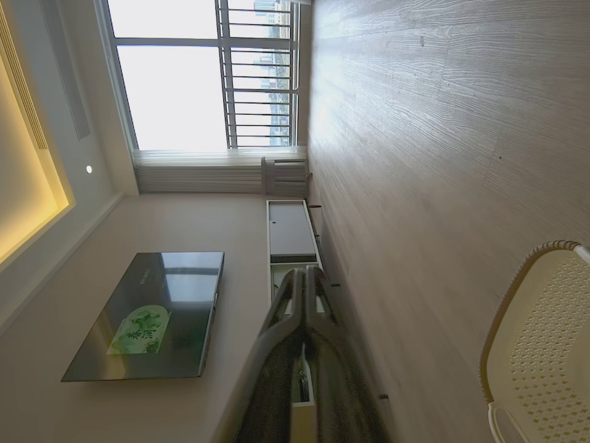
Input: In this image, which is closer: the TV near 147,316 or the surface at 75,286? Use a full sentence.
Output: Between the TV near 147,316 and the surface at 75,286, the one that comes first in depth is the TV near 147,316.
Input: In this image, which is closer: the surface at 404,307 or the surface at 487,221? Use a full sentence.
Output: Between the surface at 404,307 and the surface at 487,221, the one that comes first in depth is the surface at 487,221.
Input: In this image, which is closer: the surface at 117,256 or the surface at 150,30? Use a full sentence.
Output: Between the surface at 117,256 and the surface at 150,30, the one that comes first in depth is the surface at 117,256.
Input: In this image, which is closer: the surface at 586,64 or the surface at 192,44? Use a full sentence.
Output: Between the surface at 586,64 and the surface at 192,44, the one that comes first in depth is the surface at 586,64.
